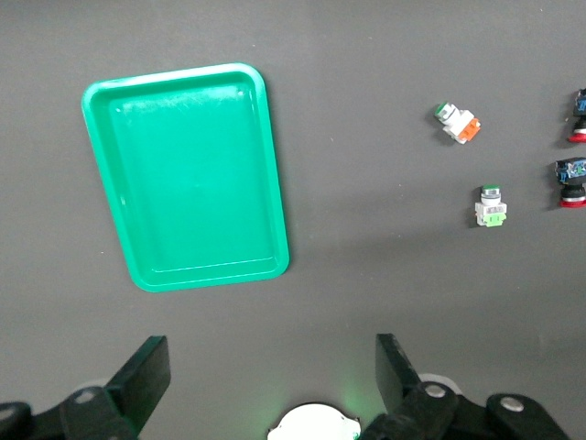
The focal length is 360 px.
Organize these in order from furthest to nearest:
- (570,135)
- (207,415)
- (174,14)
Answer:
1. (207,415)
2. (570,135)
3. (174,14)

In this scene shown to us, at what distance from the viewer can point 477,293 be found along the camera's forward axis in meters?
0.635

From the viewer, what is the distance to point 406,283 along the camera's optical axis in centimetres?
62.6

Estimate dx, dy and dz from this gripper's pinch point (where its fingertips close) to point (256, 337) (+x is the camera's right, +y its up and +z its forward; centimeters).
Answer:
(-6.2, -14.8, 49.1)

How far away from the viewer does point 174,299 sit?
628mm

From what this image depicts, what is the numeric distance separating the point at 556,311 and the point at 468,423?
0.706 meters

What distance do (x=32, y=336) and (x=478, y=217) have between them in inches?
32.17

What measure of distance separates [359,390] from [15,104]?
76.2cm

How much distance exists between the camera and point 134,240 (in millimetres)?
573

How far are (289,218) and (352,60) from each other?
0.258 meters

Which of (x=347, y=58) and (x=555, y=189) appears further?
(x=555, y=189)

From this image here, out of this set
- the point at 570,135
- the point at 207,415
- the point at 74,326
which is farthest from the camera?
the point at 207,415

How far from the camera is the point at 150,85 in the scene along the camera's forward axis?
50.7 centimetres

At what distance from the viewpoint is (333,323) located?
648 millimetres

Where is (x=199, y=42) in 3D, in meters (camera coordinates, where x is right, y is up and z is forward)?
(-0.138, 0.259, 0.505)

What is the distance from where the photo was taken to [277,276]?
2.030 feet

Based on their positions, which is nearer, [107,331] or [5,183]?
[5,183]

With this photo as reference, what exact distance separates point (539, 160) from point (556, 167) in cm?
2.9

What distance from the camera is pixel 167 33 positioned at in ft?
1.642

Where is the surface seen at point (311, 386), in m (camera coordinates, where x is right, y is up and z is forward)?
(0.031, -0.317, 0.691)

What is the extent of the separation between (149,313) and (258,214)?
0.898 feet

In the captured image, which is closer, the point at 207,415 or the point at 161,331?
the point at 161,331

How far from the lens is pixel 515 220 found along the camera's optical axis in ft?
1.948

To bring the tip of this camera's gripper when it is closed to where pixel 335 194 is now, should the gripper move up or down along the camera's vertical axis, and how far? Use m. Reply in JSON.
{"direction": "up", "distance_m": 0.109}

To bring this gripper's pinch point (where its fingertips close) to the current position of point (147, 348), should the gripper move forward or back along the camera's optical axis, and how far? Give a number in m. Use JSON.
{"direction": "back", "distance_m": 0.027}

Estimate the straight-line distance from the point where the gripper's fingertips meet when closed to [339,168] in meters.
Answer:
0.433

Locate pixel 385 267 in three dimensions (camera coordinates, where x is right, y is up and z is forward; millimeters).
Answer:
(155, -75, 616)
